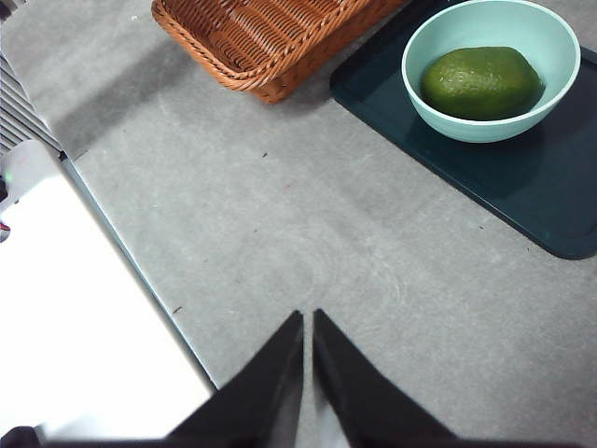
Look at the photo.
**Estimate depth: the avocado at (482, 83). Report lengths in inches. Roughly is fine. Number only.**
12

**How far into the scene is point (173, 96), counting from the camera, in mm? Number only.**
456

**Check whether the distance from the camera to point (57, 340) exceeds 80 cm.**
No.

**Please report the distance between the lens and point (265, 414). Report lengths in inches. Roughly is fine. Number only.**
3

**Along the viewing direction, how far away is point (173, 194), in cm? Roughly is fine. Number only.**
40

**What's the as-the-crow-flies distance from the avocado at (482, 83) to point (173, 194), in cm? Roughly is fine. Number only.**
28

